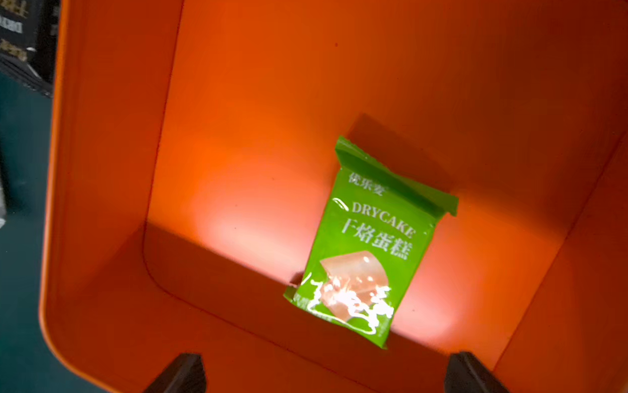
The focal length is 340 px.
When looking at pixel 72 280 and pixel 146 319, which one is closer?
pixel 72 280

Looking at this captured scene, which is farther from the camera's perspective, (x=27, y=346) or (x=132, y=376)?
(x=27, y=346)

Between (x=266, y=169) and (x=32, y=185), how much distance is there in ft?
0.476

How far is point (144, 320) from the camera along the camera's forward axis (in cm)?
16.8

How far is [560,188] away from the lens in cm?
13.9

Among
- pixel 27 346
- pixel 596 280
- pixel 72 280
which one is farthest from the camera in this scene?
pixel 27 346

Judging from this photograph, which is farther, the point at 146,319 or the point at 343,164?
the point at 146,319

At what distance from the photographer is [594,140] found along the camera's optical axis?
0.133 metres

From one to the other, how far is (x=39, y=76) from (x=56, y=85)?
7.7 centimetres

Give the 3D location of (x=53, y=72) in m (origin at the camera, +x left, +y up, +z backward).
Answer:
(0.128, 0.057, -0.163)

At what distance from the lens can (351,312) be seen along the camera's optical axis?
152 mm

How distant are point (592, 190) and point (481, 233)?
44 mm

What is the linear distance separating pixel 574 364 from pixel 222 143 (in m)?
0.161

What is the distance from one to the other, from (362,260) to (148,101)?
11.5 centimetres

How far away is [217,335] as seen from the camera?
178 millimetres

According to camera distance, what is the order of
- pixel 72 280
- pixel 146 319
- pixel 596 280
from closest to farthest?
pixel 596 280, pixel 72 280, pixel 146 319

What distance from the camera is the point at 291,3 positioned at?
14.2 centimetres

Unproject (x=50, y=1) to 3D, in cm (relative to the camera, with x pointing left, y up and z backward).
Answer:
(12.0, 8.3, -15.0)

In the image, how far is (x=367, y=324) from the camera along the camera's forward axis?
6.00 inches

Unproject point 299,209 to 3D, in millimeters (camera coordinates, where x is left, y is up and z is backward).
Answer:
(7, -6, -163)

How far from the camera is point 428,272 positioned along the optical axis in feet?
0.519

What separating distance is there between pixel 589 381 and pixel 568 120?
0.087 meters

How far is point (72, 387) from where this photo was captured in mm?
230
